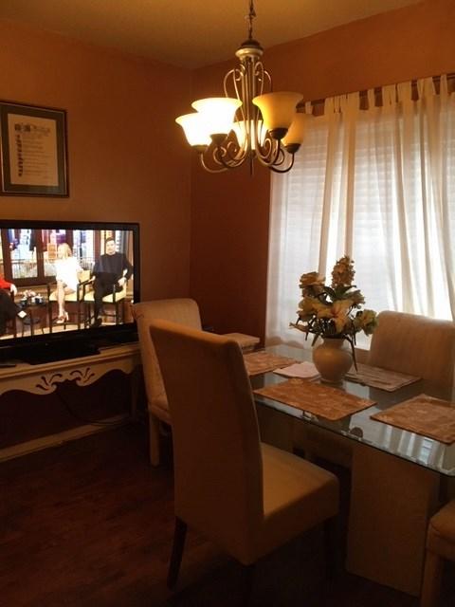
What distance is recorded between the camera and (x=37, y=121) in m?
3.01

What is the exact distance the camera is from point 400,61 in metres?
2.65

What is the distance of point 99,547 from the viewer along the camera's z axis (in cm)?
225

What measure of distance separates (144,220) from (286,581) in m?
2.44

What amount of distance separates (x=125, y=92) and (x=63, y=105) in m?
0.46

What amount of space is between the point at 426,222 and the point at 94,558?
86.0 inches

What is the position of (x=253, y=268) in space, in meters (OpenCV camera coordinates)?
(0.18, -0.23, 3.50)

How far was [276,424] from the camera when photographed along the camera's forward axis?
2570mm

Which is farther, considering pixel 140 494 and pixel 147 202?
pixel 147 202

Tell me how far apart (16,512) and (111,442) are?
83 cm

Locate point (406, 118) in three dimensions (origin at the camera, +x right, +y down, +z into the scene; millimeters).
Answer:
(901, -934, 2600)

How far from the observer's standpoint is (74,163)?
3197 millimetres

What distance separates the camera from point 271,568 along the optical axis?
2137 mm

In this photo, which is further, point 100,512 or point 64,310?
point 64,310

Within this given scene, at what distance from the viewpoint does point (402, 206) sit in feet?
8.71

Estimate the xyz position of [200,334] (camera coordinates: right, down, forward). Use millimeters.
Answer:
(-85, 97, 1618)

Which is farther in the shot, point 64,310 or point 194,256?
point 194,256

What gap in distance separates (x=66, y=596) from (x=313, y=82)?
2.87 meters

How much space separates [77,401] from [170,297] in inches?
39.6

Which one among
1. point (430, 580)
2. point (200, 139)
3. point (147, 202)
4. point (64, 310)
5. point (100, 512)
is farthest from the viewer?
point (147, 202)

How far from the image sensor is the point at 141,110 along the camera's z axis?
3.49 metres

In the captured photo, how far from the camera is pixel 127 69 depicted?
3.37 m

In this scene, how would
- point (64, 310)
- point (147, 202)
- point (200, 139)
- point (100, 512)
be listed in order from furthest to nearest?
point (147, 202), point (64, 310), point (100, 512), point (200, 139)
